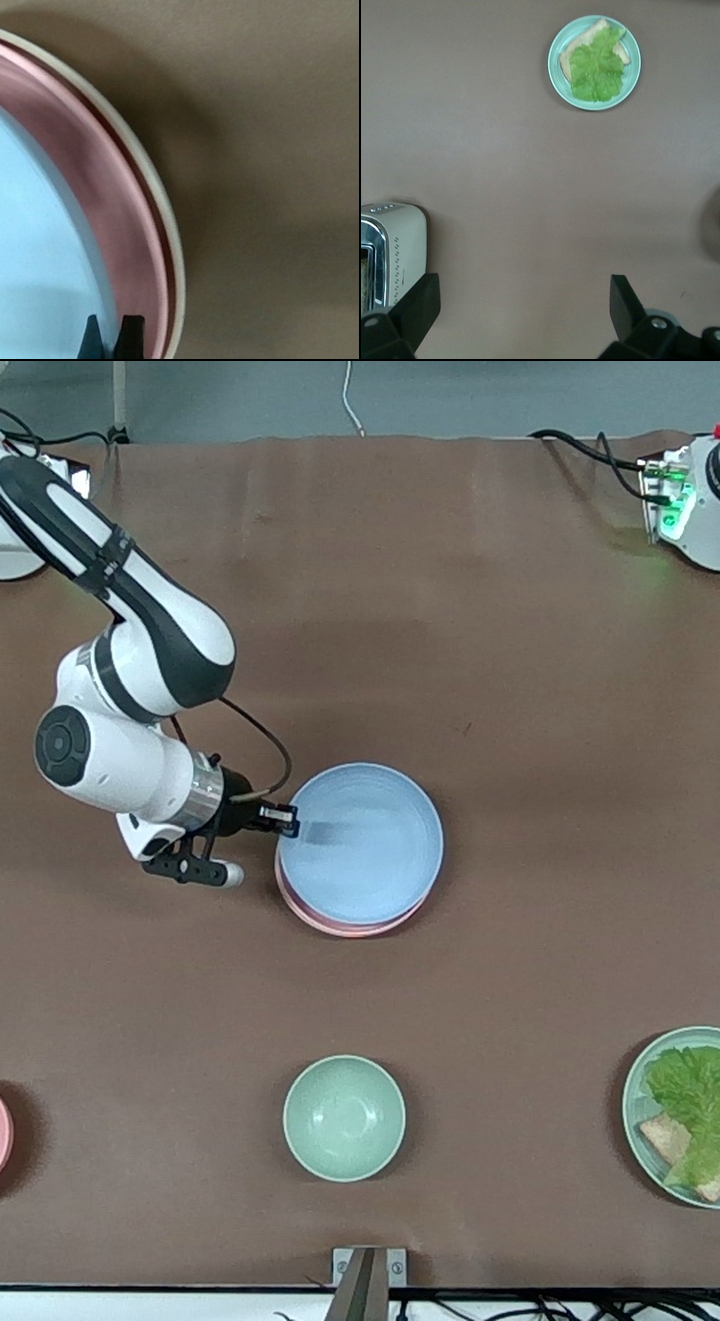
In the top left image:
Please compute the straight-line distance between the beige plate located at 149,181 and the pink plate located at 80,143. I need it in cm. approx. 2.9 cm
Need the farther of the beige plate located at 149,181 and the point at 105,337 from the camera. the beige plate located at 149,181
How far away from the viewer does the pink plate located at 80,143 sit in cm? approx. 16.6 cm
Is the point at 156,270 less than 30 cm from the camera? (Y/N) Y
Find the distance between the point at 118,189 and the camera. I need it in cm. approx. 16.7 cm
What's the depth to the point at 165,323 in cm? approx. 16.9 cm
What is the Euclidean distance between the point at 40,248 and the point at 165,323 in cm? approx. 5.7 cm
